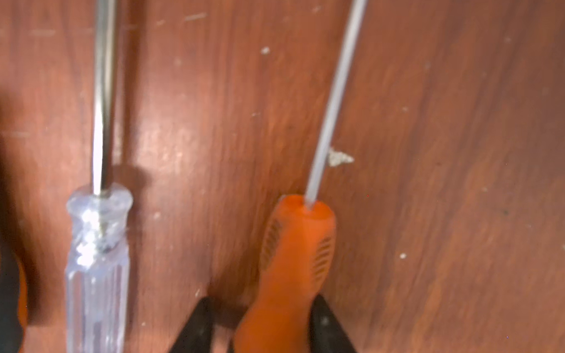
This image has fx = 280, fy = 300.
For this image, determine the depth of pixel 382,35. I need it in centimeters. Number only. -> 6.7
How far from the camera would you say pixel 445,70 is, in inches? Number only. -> 2.8
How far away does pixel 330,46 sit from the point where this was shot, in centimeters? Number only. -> 6.7
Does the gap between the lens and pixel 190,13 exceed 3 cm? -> yep
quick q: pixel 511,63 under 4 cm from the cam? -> nope
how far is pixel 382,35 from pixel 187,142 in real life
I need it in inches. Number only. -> 2.2
